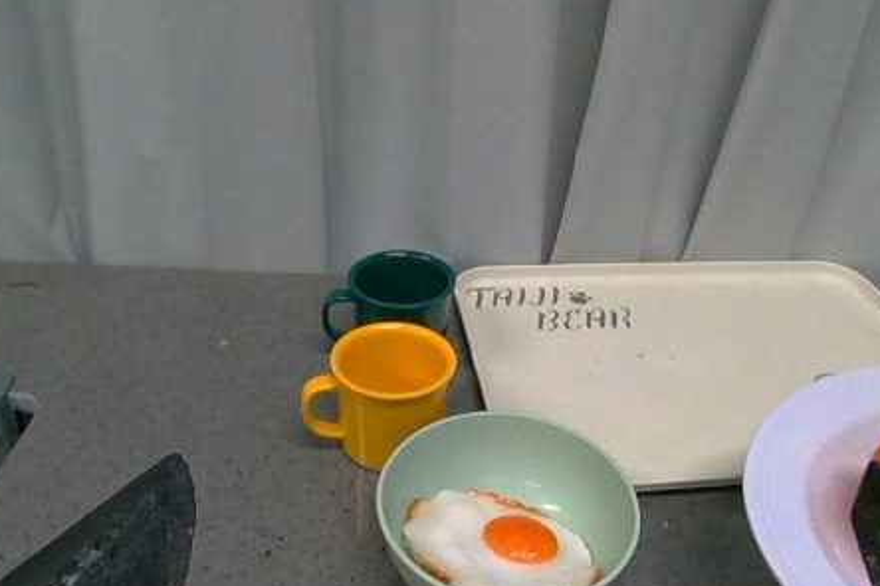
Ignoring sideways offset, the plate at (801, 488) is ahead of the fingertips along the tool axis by twenty-one centimetres.
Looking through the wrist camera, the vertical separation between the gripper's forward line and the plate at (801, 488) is eighteen centimetres down.
